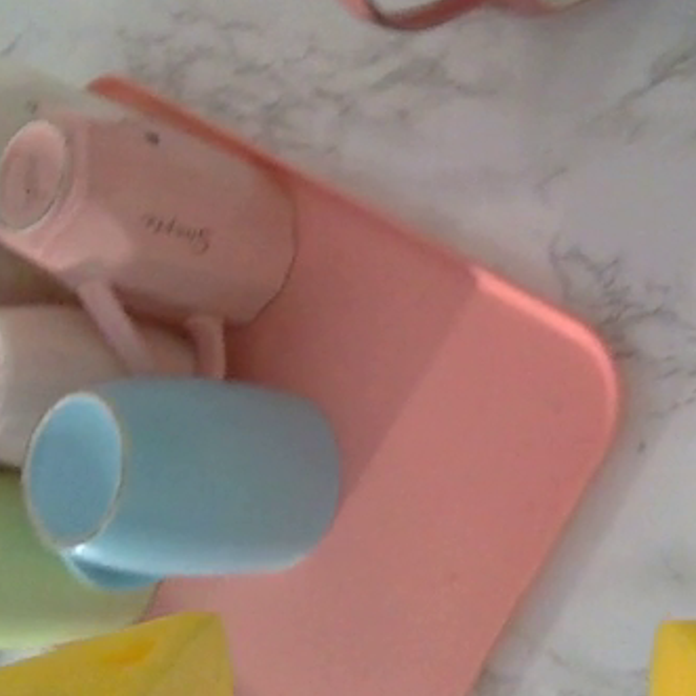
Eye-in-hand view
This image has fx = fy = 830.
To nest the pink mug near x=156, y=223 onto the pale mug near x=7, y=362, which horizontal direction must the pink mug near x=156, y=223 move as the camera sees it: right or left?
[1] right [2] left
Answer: 2
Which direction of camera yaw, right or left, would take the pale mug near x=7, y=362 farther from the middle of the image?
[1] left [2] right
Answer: 2
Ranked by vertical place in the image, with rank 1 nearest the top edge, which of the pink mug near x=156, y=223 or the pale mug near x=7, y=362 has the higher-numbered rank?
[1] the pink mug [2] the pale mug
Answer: 2
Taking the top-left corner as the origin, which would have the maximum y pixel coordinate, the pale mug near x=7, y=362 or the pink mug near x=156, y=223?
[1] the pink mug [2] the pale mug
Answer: 2
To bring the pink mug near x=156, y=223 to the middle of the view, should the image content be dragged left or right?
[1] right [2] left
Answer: 1
